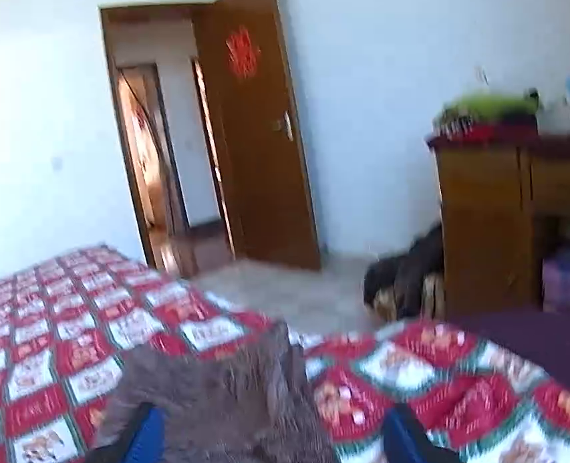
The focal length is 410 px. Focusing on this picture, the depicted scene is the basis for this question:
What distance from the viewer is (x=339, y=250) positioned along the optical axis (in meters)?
2.556

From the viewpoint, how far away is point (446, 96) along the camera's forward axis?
66.40 inches

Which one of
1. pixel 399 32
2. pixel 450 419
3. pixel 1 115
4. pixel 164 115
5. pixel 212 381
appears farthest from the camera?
pixel 164 115

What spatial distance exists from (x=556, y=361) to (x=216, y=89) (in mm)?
3046

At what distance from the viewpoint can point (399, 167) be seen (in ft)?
6.685

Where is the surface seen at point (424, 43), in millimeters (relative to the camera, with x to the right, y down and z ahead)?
(635, -889, 1681)

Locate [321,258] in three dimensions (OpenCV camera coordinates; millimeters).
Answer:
(229, 172, 2608)

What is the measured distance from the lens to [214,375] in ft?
1.271

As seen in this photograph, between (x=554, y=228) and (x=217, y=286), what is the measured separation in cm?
213.3

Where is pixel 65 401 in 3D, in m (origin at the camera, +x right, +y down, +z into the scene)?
(-0.280, 0.206, 0.435)

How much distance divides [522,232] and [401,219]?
3.434 feet

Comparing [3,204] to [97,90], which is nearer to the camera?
[3,204]

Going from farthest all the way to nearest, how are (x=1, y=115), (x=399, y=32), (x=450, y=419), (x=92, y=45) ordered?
(x=92, y=45) > (x=1, y=115) > (x=399, y=32) > (x=450, y=419)

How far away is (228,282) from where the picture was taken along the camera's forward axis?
282.4cm

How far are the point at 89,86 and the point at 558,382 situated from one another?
2.852 metres

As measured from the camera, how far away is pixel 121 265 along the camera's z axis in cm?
111.5

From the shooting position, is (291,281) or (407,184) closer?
(407,184)

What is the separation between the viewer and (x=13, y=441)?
13.98 inches

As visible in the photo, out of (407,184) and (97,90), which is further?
(97,90)

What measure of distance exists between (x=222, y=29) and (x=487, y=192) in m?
2.355

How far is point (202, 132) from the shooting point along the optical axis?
472.0cm

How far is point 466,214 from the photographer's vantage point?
3.950ft

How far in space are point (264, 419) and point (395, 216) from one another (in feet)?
6.468
